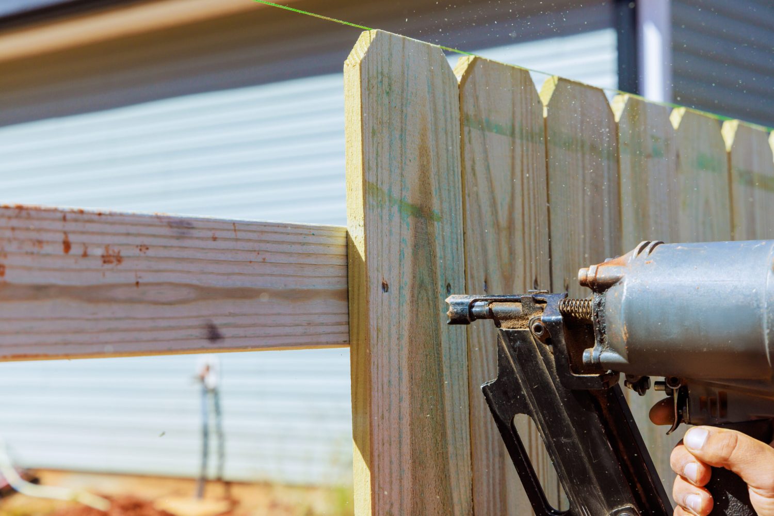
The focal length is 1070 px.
Question: How far off is point x=597, y=112 from whoever took this picture? Reply in plain English.
Answer: Maybe 42.1 inches.

Question: depth from camera for point x=394, y=343
Reply in plain English.
Answer: Roughly 34.4 inches.

Question: Which is the more faraway one, point x=493, y=223 or the nail gun trigger? Reply in plain English.
Answer: The more distant is point x=493, y=223.

Question: From the camera's point of view, is point x=123, y=272 more than 70 inches away?
Answer: no

Question: Could you work out the distance between the nail gun trigger at x=678, y=407 and point x=597, y=112? Reply in plain English.
Answer: Close to 14.1 inches.

